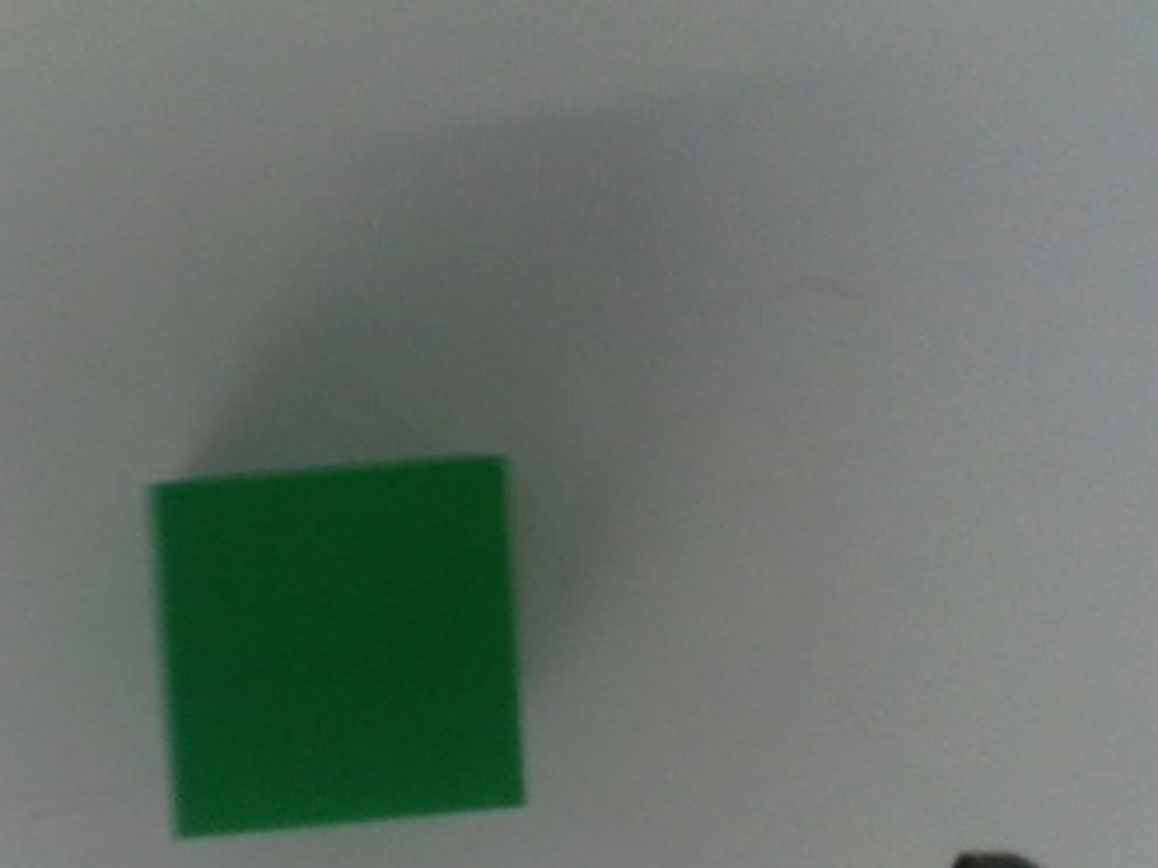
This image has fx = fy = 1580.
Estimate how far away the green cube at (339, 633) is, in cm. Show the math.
True size ≈ 4.8 cm
Endpoints: (328, 471), (352, 820)
Apparent size = sqrt((352 - 328)^2 + (820 - 471)^2) = 350 px
Depth = focal length * true size / apparent size = 1580 * 4.8 / 350 = 21.7 cm
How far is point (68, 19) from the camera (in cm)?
26.0
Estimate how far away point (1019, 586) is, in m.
0.27
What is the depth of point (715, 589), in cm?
26.8
